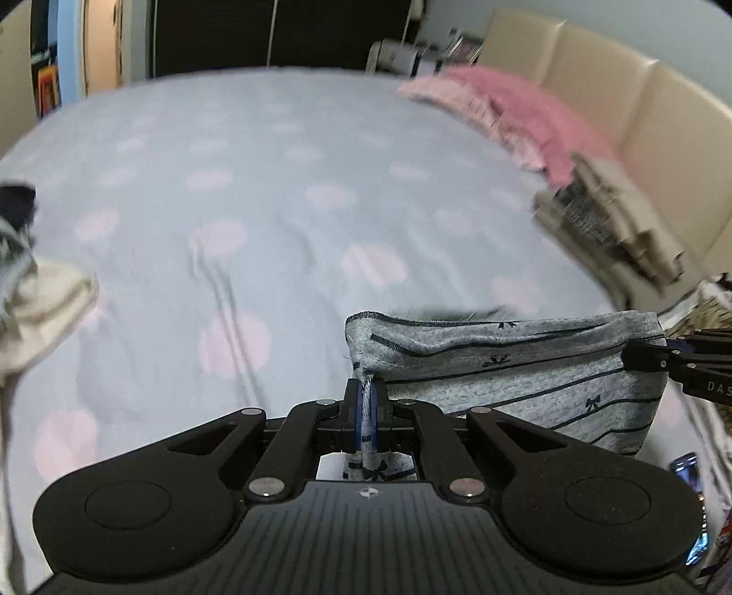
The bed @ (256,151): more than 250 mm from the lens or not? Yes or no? yes
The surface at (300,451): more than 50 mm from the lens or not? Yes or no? yes
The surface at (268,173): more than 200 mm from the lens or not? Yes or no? yes
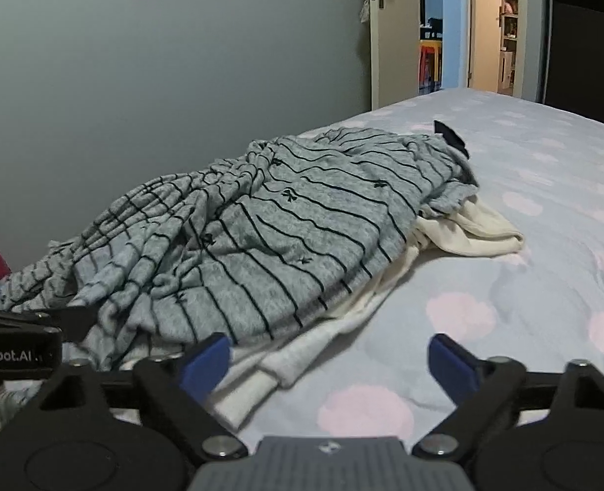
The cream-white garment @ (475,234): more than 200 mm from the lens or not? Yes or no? yes
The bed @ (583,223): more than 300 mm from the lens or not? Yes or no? yes
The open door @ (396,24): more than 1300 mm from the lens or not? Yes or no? yes
